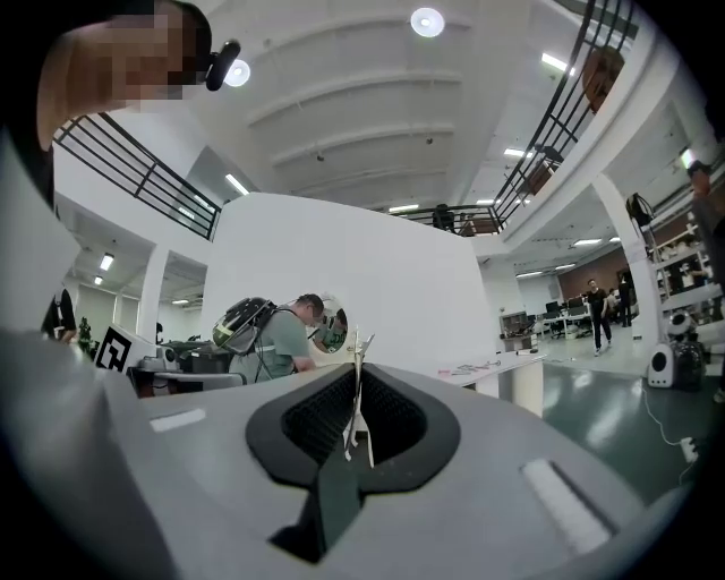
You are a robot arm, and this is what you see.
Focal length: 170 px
- At what distance from the camera does the white rounded tabletop seen at [499, 366] appear?
(1) 3.5 feet
(2) 7.5 feet
- 1
- Find the distance between point [470, 222] and the camera.
(1) 12.3 feet
(2) 26.7 feet
- 1
- I need to know which is nearer the camera, point [210, 275] or point [487, 373].
(1) point [210, 275]
(2) point [487, 373]
- 2
